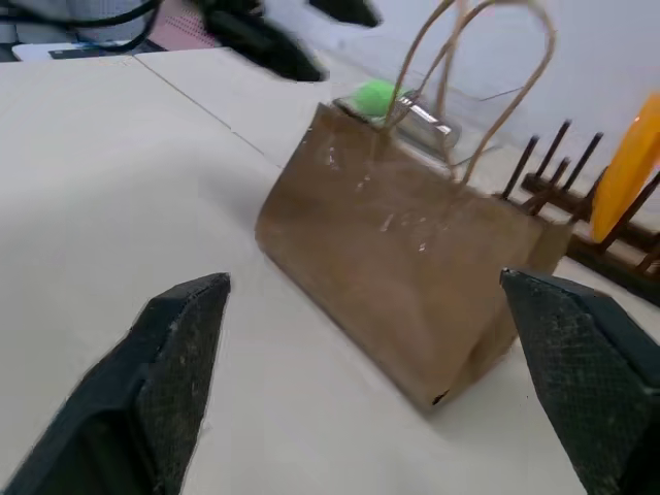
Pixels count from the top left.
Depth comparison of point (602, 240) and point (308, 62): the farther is point (602, 240).
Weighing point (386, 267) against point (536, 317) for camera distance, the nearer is point (536, 317).
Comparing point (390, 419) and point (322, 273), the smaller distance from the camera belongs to point (390, 419).
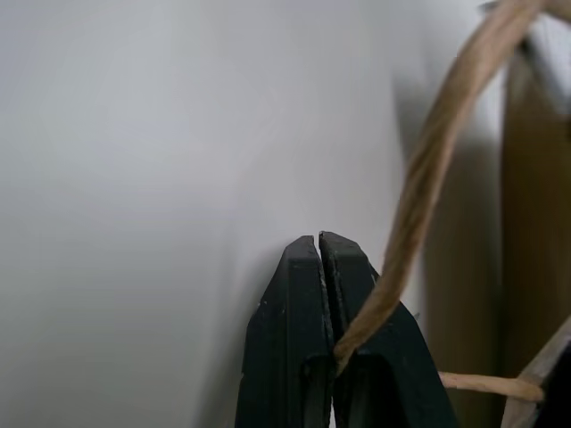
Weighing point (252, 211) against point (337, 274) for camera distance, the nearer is point (337, 274).
